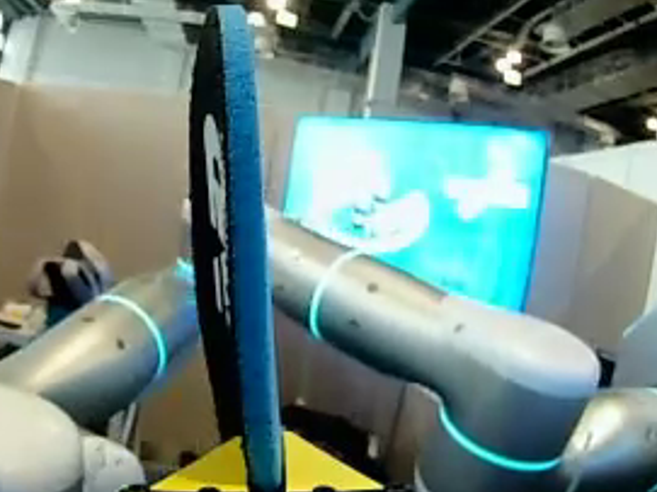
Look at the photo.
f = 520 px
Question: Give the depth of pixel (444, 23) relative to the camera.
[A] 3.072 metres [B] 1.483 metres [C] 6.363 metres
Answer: C

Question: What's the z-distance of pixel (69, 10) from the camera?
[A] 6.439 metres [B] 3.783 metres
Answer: A

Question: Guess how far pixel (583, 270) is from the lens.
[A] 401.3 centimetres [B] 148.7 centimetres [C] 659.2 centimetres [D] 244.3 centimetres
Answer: D

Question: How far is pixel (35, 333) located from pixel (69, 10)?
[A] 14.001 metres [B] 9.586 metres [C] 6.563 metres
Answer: C

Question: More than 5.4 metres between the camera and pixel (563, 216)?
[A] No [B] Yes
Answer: A

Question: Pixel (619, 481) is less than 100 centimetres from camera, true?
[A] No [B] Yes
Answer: B

